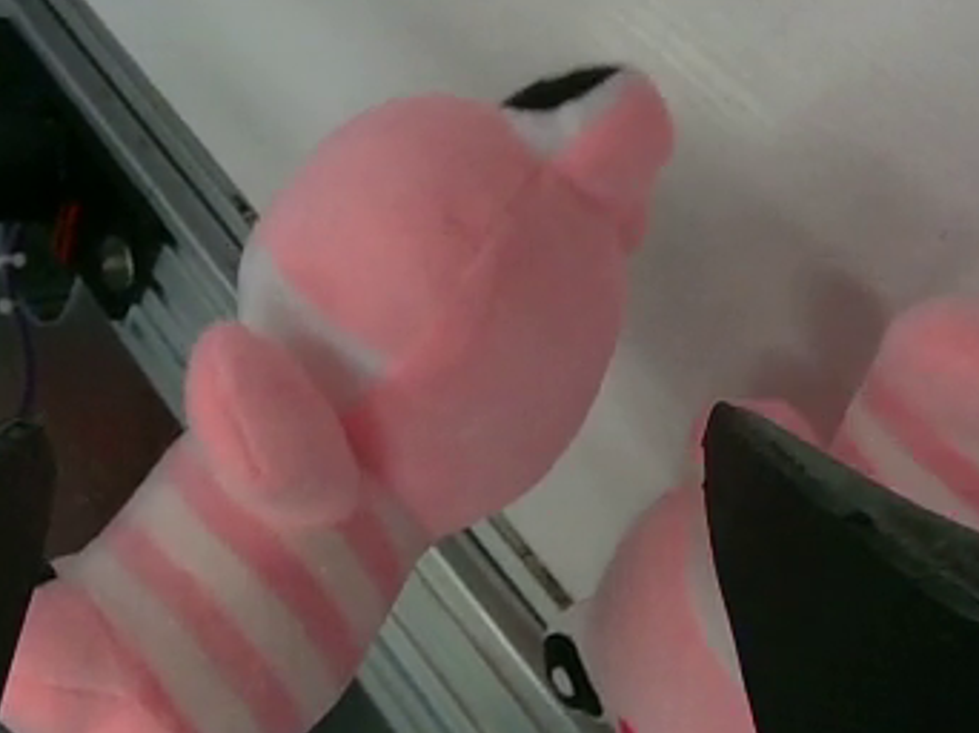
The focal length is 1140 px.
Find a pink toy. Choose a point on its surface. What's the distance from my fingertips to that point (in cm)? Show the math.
Where the fingertips would meet: at (375, 435), depth ≈ 14.9 cm
Pink toy: at (413, 359), depth ≈ 21.8 cm
Forward = object depth - fingertip depth = 21.8 - 14.9 = 6.9 cm
Right of the fingertips ≈ 0.5 cm
Down from the fingertips ≈ -0.6 cm
Total distance = sqrt(forward^2 + right^2 + down^2) = sqrt(6.9^2 + 0.5^2 + (-0.6)^2) = 6.9 cm
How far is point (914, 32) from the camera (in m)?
0.306
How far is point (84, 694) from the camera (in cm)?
20.9
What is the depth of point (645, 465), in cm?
38.7
